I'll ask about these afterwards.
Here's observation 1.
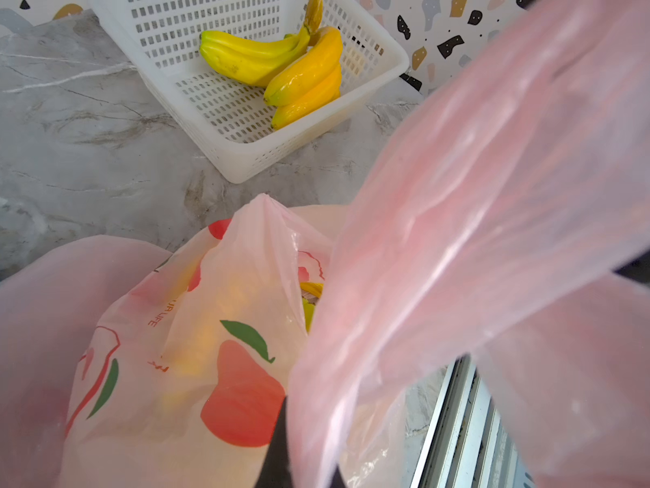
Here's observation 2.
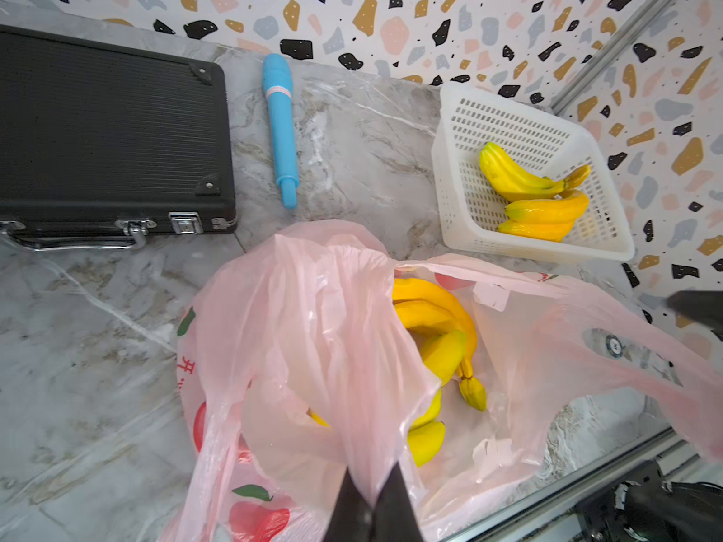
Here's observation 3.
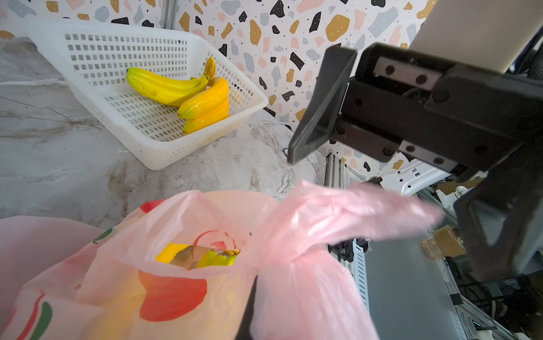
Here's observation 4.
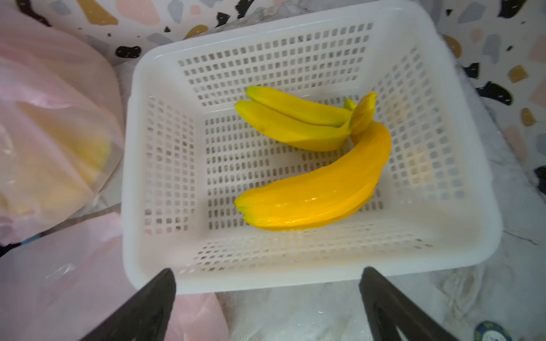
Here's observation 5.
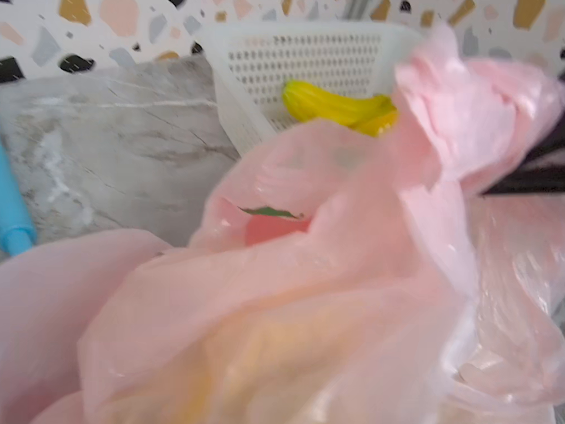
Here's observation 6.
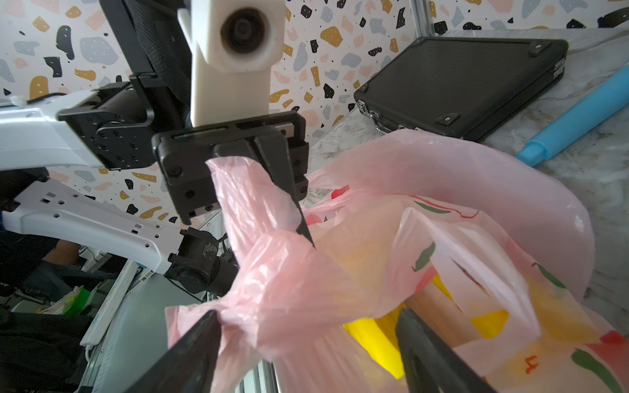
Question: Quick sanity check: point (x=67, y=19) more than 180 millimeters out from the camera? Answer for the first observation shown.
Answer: Yes.

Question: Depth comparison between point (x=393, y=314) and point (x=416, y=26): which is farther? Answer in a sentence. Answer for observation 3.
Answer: Of point (x=393, y=314) and point (x=416, y=26), the one with the larger depth is point (x=416, y=26).

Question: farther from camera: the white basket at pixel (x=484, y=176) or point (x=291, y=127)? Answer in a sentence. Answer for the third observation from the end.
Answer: Between point (x=291, y=127) and the white basket at pixel (x=484, y=176), the one that lies farther from the camera is point (x=291, y=127).

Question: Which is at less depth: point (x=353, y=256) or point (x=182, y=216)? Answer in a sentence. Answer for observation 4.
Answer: Between point (x=353, y=256) and point (x=182, y=216), the lens is nearest to point (x=353, y=256).

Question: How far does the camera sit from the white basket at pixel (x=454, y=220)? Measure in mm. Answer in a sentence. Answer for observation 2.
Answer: The distance between the camera and the white basket at pixel (x=454, y=220) comes out to 437 millimeters.

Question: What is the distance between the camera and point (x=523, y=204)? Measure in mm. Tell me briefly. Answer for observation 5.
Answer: Point (x=523, y=204) has a depth from the camera of 178 millimeters.

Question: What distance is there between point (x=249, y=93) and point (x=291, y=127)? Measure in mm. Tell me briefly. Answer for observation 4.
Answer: The distance from point (x=249, y=93) to point (x=291, y=127) is 75 millimeters.

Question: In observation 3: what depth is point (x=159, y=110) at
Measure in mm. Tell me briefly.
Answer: The camera is separated from point (x=159, y=110) by 420 millimeters.

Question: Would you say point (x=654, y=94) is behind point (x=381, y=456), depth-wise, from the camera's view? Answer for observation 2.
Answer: Yes.

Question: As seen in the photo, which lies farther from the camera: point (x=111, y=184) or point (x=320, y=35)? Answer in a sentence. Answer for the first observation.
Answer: Out of point (x=111, y=184) and point (x=320, y=35), the one further from the camera is point (x=320, y=35).

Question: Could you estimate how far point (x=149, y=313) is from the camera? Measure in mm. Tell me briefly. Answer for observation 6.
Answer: Point (x=149, y=313) sits 596 millimeters from the camera.

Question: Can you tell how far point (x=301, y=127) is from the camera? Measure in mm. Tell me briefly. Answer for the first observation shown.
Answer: The z-distance from the camera to point (x=301, y=127) is 300 millimeters.

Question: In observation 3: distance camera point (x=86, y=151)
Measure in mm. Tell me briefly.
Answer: From the lens, point (x=86, y=151) is about 302 millimeters away.

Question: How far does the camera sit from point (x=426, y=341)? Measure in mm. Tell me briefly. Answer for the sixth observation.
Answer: The depth of point (x=426, y=341) is 74 millimeters.

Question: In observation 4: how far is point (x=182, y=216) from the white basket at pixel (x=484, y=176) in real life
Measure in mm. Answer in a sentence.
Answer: A string stretched from the white basket at pixel (x=484, y=176) to point (x=182, y=216) would measure 321 millimeters.

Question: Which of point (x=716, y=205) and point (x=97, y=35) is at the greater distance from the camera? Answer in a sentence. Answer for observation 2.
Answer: Ranking point (x=716, y=205) and point (x=97, y=35) by depth, the farther comes out as point (x=716, y=205).

